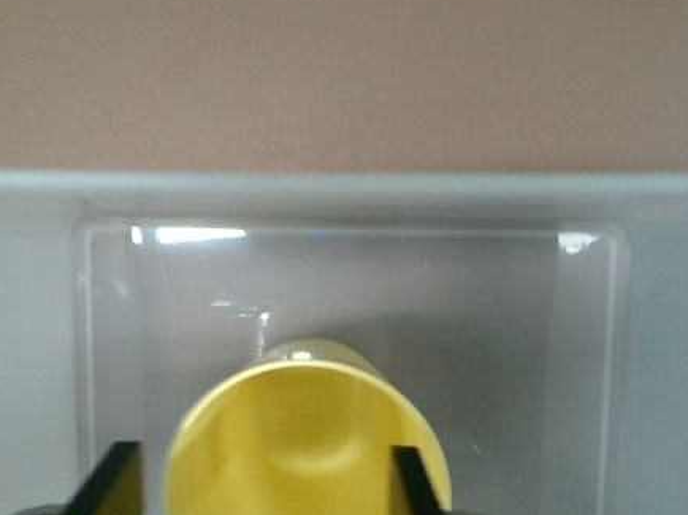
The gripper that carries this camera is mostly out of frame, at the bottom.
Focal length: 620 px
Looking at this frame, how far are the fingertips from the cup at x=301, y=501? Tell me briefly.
roughly 7.1 cm
